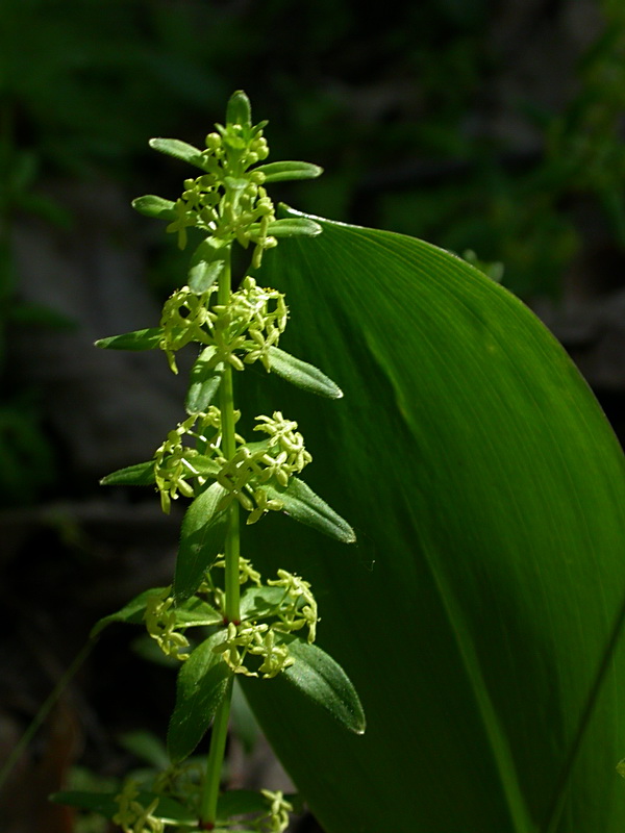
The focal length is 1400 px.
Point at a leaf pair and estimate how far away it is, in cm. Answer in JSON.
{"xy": [213, 375], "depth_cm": 17.1}
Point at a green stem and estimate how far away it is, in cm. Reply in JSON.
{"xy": [229, 574], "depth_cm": 17.9}
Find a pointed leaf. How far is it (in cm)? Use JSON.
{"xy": [181, 612], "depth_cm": 18.2}
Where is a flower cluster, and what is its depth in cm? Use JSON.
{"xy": [233, 470], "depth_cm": 16.8}
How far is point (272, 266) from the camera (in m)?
0.20
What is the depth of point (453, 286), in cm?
19.1
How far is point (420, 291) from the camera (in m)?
0.19
